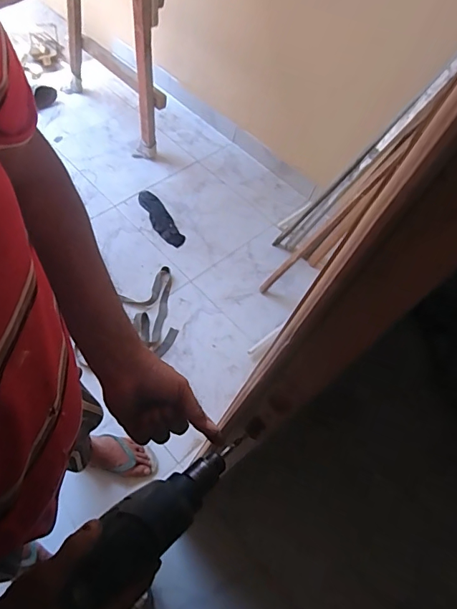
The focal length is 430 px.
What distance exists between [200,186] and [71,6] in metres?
1.027

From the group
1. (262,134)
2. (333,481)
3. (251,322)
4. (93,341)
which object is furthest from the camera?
(262,134)

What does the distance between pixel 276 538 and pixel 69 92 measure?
7.232 ft

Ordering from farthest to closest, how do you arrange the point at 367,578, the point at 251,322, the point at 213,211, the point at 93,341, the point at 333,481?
the point at 213,211 → the point at 251,322 → the point at 333,481 → the point at 367,578 → the point at 93,341

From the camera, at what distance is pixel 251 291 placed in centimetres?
175.5

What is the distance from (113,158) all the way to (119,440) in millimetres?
1337

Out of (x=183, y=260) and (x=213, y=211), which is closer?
(x=183, y=260)

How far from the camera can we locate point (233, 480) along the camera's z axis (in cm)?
138.8

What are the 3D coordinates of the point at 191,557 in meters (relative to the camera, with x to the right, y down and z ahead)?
(-0.121, 0.724, 1.238)

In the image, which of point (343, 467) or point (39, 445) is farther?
point (343, 467)

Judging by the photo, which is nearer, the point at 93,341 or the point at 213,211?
the point at 93,341

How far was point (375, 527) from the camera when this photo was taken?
138.8 centimetres

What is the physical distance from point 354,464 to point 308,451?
14.4 centimetres

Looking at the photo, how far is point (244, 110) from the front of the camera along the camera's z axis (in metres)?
2.238

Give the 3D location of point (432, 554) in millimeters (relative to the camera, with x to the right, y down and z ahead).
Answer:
(556, 714, 1364)

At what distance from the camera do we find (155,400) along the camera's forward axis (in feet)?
1.630

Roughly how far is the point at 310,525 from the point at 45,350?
1.285m

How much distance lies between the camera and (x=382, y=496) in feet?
4.707

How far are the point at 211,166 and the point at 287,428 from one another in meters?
1.251

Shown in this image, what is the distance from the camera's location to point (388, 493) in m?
1.440

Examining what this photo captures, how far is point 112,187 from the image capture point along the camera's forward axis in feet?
6.218

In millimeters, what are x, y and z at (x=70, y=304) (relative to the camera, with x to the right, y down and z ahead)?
(-170, 0, 433)

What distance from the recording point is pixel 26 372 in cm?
29.1
